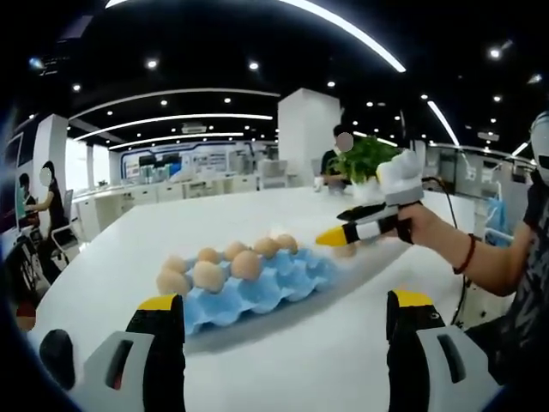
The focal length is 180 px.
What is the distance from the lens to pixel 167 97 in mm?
3061

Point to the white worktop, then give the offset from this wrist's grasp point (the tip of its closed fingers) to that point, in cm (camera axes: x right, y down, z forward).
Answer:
(283, 360), offset (0.4, 9.4, 0.7)

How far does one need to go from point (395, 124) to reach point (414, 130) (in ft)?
2.262

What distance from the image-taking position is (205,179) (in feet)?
9.329

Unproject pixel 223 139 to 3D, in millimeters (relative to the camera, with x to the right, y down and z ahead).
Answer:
(-1966, -2386, 5619)

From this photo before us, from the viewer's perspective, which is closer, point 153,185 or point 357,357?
point 357,357

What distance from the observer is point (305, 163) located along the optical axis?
354.1 centimetres

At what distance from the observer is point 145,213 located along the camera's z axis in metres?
0.686

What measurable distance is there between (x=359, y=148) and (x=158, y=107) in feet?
16.512

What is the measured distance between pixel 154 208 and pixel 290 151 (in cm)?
343.6

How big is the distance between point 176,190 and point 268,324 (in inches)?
104.76

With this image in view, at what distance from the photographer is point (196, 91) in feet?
9.870

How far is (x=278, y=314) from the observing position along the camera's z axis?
7.77 inches

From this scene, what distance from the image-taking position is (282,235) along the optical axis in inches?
12.52

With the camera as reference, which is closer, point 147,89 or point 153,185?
point 153,185

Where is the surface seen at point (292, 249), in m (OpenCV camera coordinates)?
(0.017, 0.066, 0.304)

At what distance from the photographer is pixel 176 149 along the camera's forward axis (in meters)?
5.175

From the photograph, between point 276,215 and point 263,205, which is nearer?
point 276,215

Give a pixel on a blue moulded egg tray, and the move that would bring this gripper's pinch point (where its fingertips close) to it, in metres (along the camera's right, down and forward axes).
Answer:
(257,292), offset (-0.026, 0.048, 0.078)
